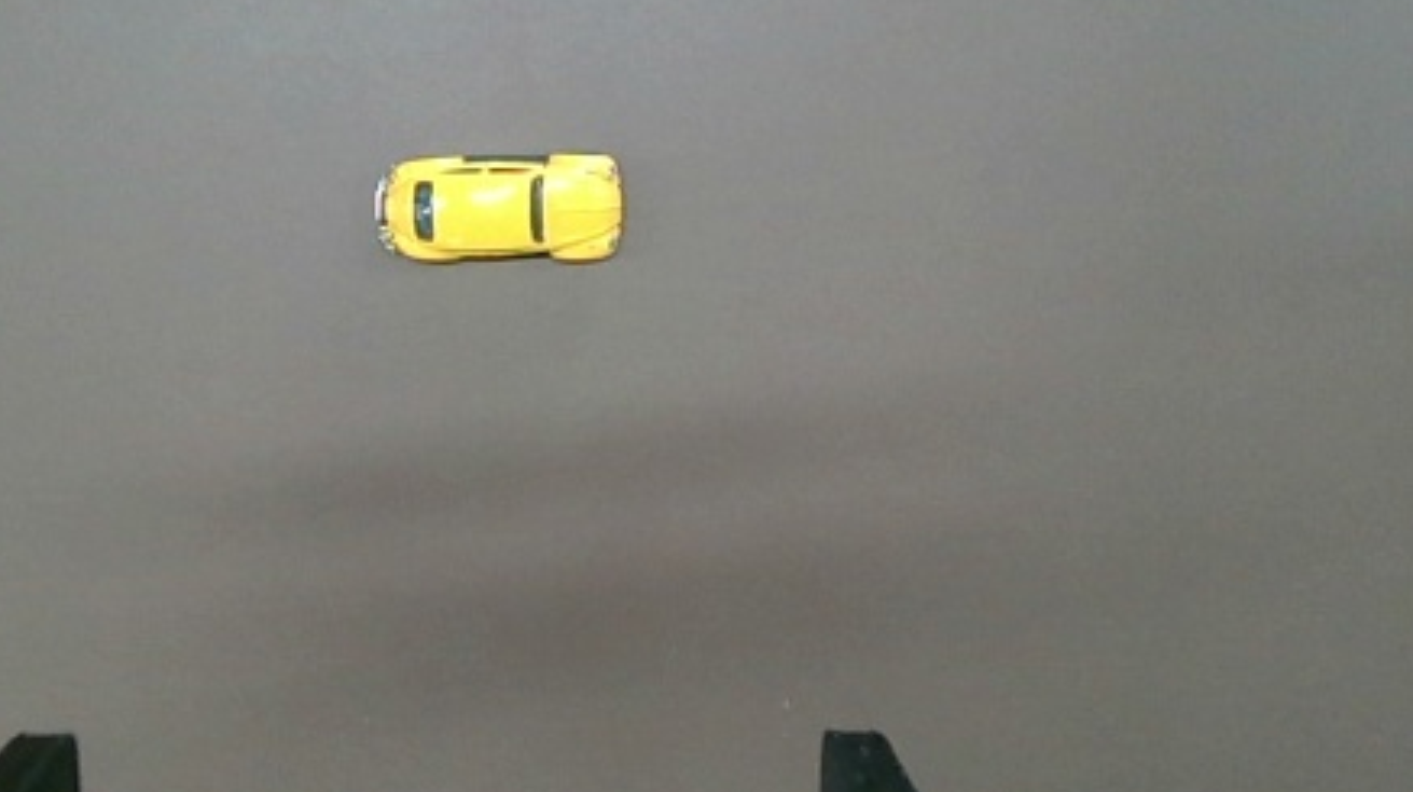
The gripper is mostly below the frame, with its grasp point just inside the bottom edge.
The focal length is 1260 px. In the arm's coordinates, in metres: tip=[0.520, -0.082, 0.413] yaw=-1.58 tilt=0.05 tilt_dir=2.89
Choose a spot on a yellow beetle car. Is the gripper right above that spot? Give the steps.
Yellow beetle car: pixel (470, 205)
Where the gripper would land: (523, 293)
Gap right in the image ≈ -0.021 m
Gap up in the image ≈ 0.043 m
Image right, in the arm's axes = (cos(yaw), sin(yaw)) = (cos(-1.58), sin(-1.58)) = (-0.009, -1.000)
Image up, in the arm's axes = (-sin(yaw), cos(yaw)) = (1.000, -0.009)
Move = gap right * image right + gap up * image up = -0.021 * (-0.009, -1.000) + 0.043 * (1.000, -0.009) = (0.043, 0.021) m
Target = tip + move = (0.520, -0.082) + (0.043, 0.021) = (0.563, -0.061) m
Distance to move = sqrt(0.043^2 + 0.021^2) = 0.048 m
Lined up (within 0.02 m)? 0.048 >= 0.02, so no
